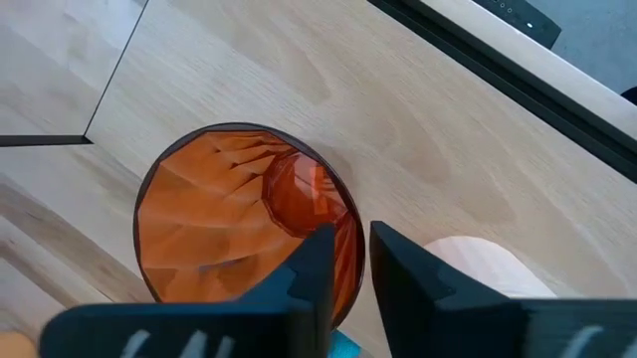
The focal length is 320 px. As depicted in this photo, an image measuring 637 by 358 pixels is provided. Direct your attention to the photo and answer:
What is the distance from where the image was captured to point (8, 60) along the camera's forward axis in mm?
314

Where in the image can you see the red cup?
(229,219)

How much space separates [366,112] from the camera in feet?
0.70

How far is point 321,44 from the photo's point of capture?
0.694 ft

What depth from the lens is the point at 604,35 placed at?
0.82 m

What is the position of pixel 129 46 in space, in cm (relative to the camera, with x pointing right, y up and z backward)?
(-14.5, 10.0, -23.7)

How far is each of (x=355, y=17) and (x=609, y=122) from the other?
6.74 inches

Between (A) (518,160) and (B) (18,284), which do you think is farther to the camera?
(B) (18,284)

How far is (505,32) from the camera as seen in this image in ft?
0.66

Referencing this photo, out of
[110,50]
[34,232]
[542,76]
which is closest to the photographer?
[542,76]

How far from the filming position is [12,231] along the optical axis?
34.0 centimetres

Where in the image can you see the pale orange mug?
[14,345]

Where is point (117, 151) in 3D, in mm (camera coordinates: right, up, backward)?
(-164, 23, -253)

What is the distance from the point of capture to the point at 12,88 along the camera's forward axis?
1.041 feet

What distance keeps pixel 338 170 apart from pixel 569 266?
162 millimetres

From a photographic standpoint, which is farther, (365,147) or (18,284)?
(18,284)

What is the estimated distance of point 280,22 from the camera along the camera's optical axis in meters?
0.21

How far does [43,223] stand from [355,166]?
0.34m

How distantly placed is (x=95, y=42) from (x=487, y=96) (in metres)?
0.34
